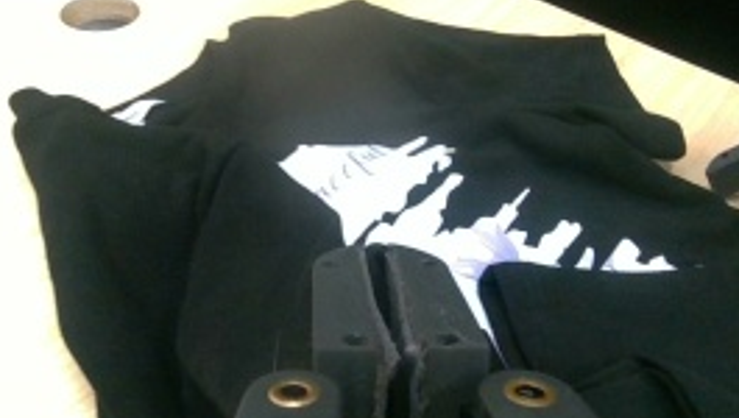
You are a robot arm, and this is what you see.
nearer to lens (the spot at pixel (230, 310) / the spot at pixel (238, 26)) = the spot at pixel (230, 310)
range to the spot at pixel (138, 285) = 22.3 cm
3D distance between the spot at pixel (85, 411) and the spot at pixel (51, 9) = 28.7 cm
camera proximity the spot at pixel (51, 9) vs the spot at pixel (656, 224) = the spot at pixel (656, 224)
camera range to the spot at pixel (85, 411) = 19.2 cm
